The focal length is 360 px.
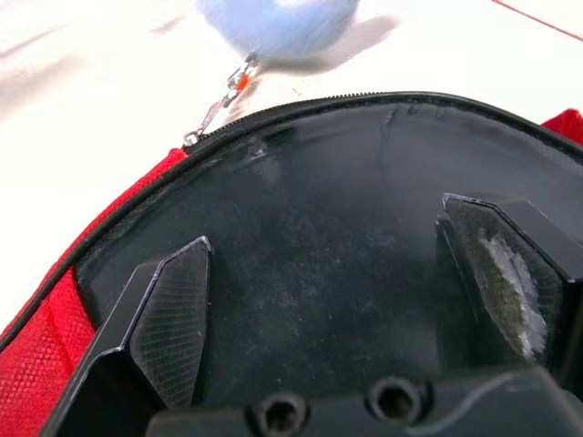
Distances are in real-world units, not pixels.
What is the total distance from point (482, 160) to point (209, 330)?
0.332 feet

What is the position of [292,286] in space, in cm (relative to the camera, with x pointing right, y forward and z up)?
(0.2, 10.0, -1.9)

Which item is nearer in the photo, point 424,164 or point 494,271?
point 494,271

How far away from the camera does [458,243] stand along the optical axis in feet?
0.324

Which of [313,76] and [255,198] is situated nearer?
[255,198]

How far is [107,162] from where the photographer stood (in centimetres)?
14.6

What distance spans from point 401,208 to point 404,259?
0.018 meters

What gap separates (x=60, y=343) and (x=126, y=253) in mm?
30

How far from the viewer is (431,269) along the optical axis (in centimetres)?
9.8

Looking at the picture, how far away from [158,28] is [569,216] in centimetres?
20.3

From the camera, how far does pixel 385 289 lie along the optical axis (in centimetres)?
9.7

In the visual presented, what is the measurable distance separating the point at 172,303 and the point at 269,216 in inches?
1.68

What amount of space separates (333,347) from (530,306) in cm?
4.5

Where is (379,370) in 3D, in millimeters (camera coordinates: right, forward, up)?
(23, 87, -37)

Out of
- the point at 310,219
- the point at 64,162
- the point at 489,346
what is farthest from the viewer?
the point at 64,162

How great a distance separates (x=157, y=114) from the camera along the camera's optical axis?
15.8 centimetres

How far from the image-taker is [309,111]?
5.16 inches

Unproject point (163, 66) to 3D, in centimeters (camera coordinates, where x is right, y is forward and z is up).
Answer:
(-6.0, 17.5, 7.5)

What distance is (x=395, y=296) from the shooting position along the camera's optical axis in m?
0.096

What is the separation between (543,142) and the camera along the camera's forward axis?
0.115 m

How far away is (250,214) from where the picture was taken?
4.43 inches

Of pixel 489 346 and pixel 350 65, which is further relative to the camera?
pixel 350 65

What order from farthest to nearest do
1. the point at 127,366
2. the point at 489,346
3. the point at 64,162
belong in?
the point at 64,162 → the point at 489,346 → the point at 127,366
